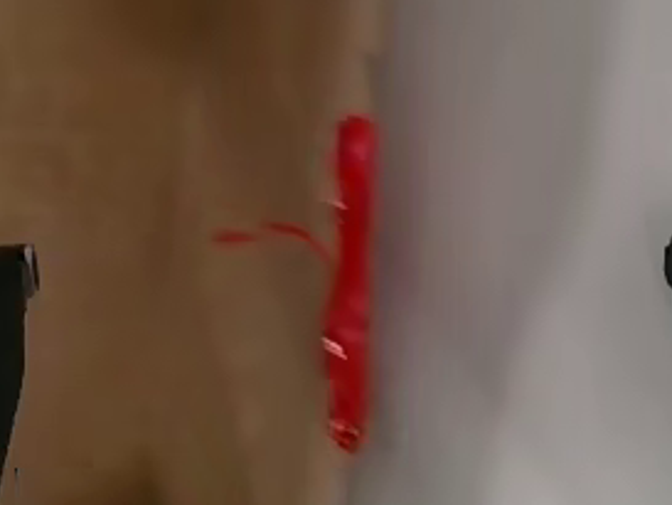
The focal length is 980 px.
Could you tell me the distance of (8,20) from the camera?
140mm

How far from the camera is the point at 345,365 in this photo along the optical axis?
0.443 ft

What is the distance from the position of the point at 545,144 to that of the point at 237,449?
0.231 feet

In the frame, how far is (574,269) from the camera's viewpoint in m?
0.123

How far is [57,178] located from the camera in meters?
0.152

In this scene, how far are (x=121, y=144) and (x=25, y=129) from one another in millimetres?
16

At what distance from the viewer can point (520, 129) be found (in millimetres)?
127

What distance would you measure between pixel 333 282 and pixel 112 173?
0.149 ft

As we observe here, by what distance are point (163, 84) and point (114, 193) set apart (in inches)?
0.76

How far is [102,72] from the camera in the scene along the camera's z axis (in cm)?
15.1

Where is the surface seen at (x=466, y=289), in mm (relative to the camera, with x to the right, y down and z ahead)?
(18, 5, 137)

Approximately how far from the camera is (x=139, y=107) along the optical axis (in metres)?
0.156

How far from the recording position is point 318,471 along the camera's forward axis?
0.141 m

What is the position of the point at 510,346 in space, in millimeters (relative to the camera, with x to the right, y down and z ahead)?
(23, 12, 132)

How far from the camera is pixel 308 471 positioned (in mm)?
143

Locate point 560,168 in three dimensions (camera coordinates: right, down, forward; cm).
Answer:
(2.8, -1.1, 12.4)

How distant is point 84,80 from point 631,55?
0.082 metres
